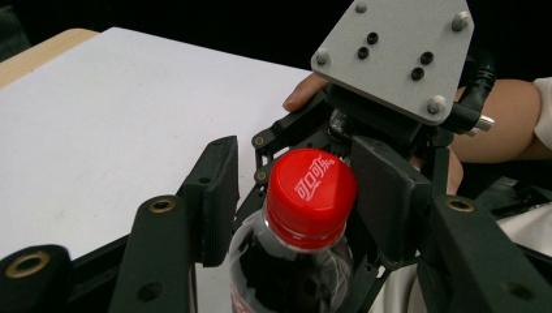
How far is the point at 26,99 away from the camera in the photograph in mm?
391

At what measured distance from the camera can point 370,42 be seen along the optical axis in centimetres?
10.9

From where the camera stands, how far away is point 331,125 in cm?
16.2

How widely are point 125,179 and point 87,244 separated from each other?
0.265 feet

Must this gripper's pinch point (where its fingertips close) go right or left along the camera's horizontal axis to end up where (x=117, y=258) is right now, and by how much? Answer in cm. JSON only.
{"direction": "left", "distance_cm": 4.8}

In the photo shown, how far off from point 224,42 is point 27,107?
1.856 ft

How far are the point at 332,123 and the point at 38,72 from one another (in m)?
0.497

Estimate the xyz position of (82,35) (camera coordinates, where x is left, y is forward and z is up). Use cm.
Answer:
(37.4, 54.1, 23.3)

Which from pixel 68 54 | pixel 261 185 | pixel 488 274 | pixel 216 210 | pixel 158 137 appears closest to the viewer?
pixel 488 274

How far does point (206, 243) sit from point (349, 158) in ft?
0.375

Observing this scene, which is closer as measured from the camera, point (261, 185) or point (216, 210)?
point (216, 210)

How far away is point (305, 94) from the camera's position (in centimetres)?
16.8

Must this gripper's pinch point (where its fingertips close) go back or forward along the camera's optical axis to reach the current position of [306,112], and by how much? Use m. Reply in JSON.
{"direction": "forward", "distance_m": 0.058}

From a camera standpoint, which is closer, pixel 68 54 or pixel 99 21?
pixel 68 54

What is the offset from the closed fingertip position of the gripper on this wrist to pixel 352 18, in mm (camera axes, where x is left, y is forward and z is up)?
(-21, 3, 58)

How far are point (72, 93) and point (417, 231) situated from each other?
0.489 meters

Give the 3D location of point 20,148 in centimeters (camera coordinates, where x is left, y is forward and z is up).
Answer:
(30.6, 33.5, 1.0)

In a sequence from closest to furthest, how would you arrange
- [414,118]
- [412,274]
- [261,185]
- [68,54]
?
[414,118]
[261,185]
[412,274]
[68,54]

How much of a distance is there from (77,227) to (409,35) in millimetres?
325

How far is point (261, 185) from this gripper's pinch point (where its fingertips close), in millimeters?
64

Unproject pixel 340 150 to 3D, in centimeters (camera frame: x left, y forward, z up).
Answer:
(-3.8, 16.8, 0.4)

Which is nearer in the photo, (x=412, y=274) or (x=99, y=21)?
(x=412, y=274)

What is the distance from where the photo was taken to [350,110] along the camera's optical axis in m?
0.125

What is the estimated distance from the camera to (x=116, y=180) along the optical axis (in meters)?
0.323

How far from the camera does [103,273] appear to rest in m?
0.065

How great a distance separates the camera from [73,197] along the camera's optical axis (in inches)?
11.88

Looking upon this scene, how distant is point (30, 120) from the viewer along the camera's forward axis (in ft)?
1.202
